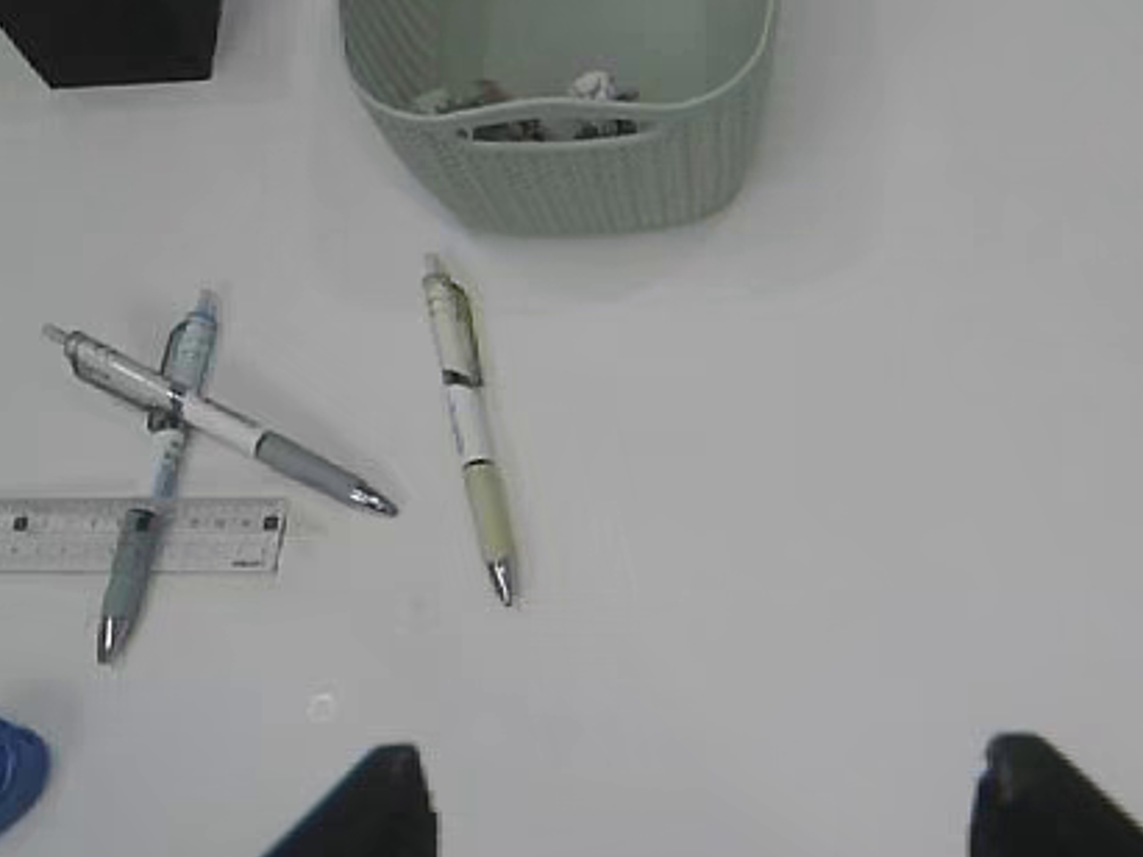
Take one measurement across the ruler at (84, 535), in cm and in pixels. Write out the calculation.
Actual size ≈ 2.8 cm
Endpoints: (84, 499), (84, 571)
Size in pixels = 571 - 499 = 72 px
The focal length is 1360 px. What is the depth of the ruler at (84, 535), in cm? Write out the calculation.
Distance = focal length * actual size / size in pixels = 1360 * 2.8 / 72 = 52.9 cm
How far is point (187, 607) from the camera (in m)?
0.498
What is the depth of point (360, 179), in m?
0.563
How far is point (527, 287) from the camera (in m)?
0.538
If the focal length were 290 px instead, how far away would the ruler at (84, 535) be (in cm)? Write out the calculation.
Distance = focal length * actual size / size in pixels = 290 * 2.8 / 72 = 11.3 cm
